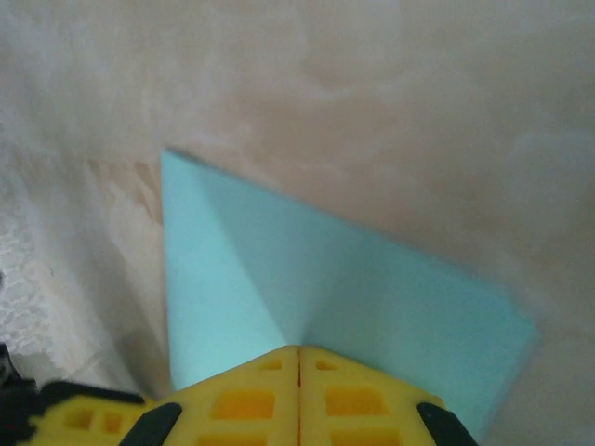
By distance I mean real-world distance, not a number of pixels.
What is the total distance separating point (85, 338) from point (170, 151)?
0.16m

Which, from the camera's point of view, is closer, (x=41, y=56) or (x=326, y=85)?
(x=326, y=85)

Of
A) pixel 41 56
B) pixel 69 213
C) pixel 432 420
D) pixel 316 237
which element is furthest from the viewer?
pixel 69 213

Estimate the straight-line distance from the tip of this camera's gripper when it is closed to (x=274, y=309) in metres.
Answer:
0.01

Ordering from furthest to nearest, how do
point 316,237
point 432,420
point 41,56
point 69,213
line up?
point 69,213 > point 41,56 > point 316,237 > point 432,420

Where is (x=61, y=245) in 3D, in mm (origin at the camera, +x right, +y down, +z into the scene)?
(-125, 10, 192)

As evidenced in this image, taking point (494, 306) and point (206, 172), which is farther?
point (206, 172)

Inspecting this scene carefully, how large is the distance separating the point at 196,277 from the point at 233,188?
1.50 inches

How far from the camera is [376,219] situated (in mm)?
70

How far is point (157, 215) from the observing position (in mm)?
121

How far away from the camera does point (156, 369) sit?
6.17 inches

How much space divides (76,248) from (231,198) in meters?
0.13

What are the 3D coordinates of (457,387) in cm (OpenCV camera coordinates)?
(3.0, 3.1, 6.9)

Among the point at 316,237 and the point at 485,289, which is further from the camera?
the point at 316,237

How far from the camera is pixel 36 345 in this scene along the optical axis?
0.30m

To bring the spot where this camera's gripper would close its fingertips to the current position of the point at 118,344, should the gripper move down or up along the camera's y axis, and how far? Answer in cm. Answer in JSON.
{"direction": "down", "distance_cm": 2.2}

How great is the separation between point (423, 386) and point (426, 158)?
4.6 centimetres

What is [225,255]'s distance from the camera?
0.10 m

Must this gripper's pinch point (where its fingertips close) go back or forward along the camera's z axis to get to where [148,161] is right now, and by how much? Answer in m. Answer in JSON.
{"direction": "forward", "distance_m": 0.023}

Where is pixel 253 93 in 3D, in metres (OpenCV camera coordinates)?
(-0.010, -0.030, 0.081)

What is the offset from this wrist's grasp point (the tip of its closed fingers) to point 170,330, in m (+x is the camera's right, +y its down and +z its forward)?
(-0.049, 0.004, 0.045)

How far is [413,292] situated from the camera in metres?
0.07

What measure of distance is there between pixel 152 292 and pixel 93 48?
0.285 ft

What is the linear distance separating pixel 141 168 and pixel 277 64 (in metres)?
0.07

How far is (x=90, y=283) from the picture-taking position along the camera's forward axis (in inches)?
7.09

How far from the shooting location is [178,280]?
0.406 feet

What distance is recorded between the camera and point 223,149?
0.09 meters
